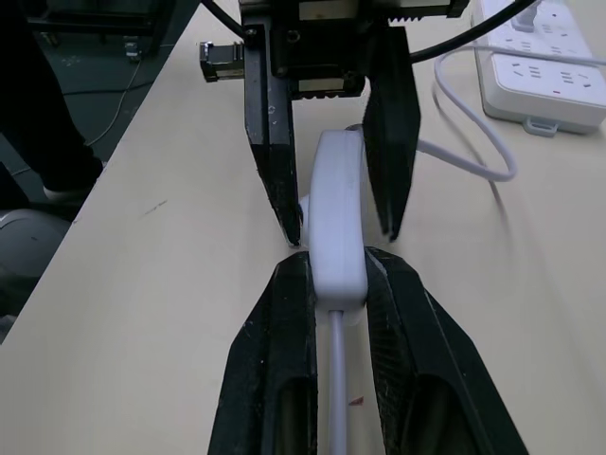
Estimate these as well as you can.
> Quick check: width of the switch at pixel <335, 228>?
1.3 centimeters
